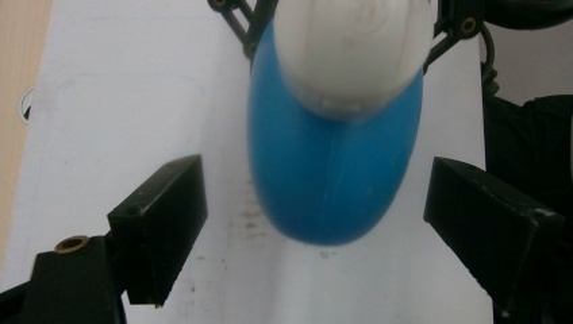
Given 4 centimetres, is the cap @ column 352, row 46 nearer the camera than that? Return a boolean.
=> False
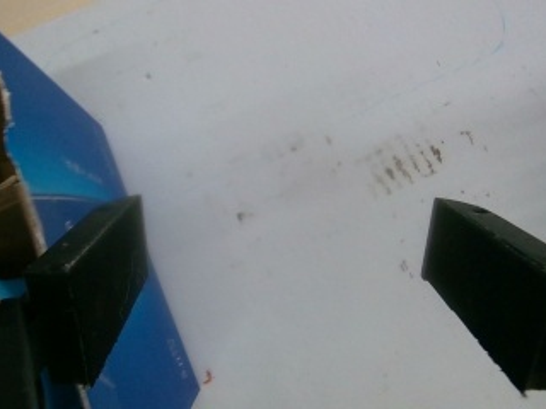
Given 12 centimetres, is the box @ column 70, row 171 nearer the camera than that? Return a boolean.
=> False
